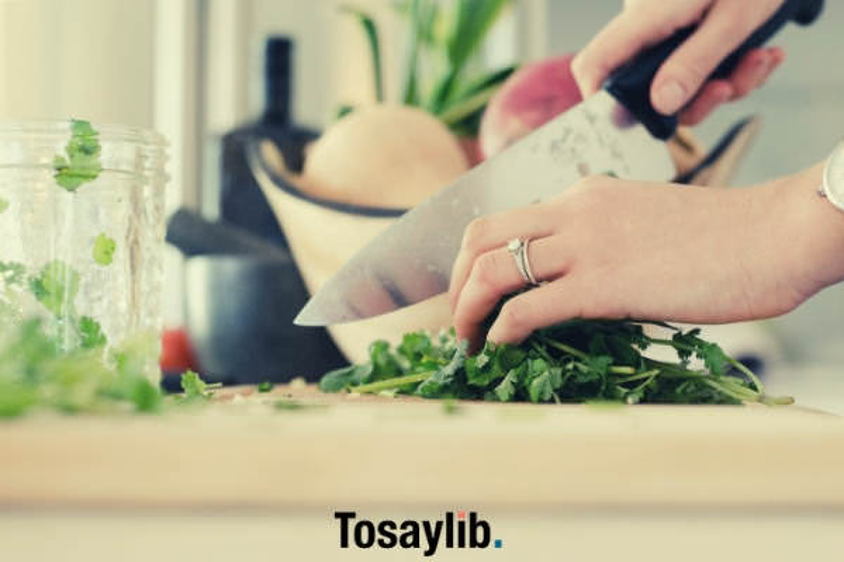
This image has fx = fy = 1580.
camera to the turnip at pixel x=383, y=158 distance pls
about 38.5 inches
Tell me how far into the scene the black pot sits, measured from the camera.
about 39.6 inches
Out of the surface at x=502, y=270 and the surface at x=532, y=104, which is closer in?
the surface at x=502, y=270
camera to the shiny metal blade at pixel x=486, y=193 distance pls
about 33.6 inches
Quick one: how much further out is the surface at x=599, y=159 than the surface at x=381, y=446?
about 11.6 inches
